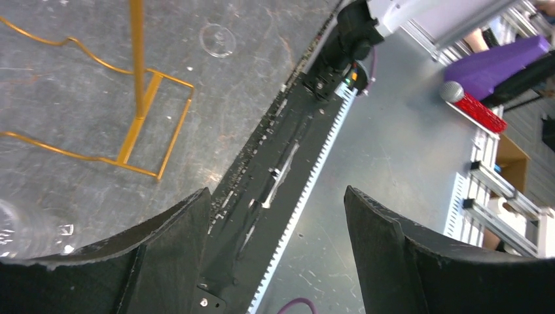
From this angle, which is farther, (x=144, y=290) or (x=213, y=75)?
(x=213, y=75)

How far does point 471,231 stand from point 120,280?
0.80 m

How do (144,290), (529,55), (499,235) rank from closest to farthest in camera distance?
(144,290) < (529,55) < (499,235)

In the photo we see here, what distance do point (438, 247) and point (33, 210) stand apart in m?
0.46

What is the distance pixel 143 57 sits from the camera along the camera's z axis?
0.913ft

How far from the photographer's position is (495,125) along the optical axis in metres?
0.77

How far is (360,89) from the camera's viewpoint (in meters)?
0.64

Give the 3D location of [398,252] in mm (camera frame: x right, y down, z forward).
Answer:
(34, 28, 82)

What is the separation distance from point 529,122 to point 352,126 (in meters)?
2.72

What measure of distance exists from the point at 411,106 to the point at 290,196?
406 millimetres

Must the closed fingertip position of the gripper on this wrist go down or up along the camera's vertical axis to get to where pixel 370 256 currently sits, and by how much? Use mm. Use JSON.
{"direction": "down", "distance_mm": 19}

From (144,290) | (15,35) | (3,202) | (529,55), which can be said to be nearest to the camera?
(144,290)

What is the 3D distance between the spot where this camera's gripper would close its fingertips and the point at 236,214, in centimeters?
32.8

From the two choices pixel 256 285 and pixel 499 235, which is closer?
pixel 256 285

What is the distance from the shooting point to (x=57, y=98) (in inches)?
15.66

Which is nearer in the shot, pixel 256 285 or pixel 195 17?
pixel 256 285

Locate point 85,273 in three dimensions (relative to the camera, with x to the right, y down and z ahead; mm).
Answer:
(-37, 22, 53)

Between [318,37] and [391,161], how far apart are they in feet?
1.04

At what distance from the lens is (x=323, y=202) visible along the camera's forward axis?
1.740ft

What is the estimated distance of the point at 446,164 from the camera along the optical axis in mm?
696

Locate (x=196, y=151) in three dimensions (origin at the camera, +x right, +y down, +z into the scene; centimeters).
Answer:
(-14.0, -1.1, 46.0)

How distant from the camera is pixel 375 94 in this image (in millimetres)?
651

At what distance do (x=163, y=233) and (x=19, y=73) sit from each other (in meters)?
0.46

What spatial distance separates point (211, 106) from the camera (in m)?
0.49

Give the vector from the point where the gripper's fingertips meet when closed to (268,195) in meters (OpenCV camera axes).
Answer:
(-0.021, 0.047, 0.340)

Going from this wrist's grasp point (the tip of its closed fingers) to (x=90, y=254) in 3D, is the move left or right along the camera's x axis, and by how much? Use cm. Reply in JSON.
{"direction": "left", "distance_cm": 4.4}

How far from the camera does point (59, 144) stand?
387 mm
